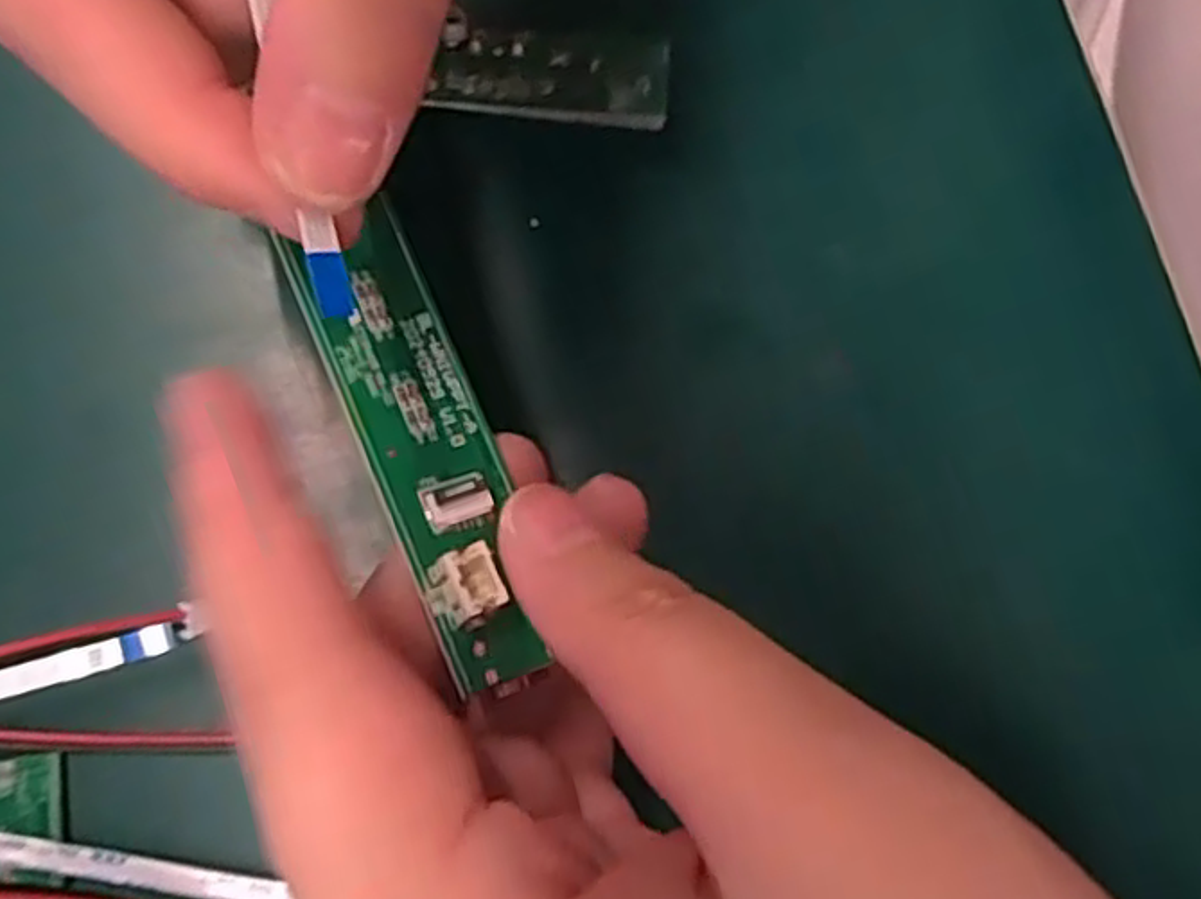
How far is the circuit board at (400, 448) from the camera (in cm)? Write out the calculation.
Edges: (346, 254), (525, 678)
Physical size ~ 6.0 cm
Size in pixels = sqrt((525 - 346)**2 + (678 - 254)**2) = 460 px
Focal length ~ 1080 px
Depth = focal length * physical size / size in pixels = 1080 * 6.0 / 460 = 14.1 cm
